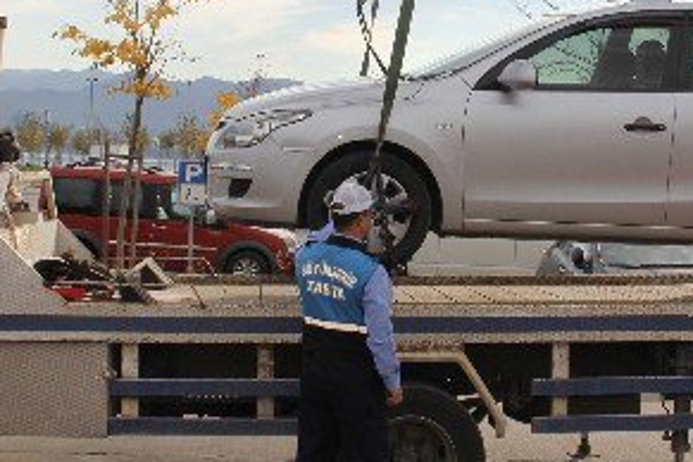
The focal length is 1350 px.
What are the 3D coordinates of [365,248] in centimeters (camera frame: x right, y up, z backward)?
(8, -8, -590)

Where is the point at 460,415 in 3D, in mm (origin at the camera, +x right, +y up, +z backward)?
(548, -881, -6507)

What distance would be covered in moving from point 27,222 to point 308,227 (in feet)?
5.30

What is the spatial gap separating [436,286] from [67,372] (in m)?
2.08

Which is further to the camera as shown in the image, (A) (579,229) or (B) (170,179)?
(B) (170,179)

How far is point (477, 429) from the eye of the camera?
6568 millimetres

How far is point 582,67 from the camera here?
709 centimetres

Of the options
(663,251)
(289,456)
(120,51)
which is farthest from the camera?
(120,51)

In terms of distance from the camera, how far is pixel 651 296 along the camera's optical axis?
708 centimetres

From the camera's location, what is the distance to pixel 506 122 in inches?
274

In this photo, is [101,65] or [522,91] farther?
[101,65]

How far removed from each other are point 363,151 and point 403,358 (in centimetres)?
117

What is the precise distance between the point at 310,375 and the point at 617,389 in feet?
5.39

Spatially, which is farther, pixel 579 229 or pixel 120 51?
pixel 120 51

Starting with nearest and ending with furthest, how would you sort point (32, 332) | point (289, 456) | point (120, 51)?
point (32, 332) → point (289, 456) → point (120, 51)

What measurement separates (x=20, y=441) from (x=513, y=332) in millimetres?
3750

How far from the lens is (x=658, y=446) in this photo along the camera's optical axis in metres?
9.00

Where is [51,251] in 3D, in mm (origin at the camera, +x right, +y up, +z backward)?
(-1699, -114, -7832)

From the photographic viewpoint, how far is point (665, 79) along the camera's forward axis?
279 inches

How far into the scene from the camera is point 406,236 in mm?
6927

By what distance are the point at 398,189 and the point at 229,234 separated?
1123cm

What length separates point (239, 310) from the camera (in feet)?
21.2

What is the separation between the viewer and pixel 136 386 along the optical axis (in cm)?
648
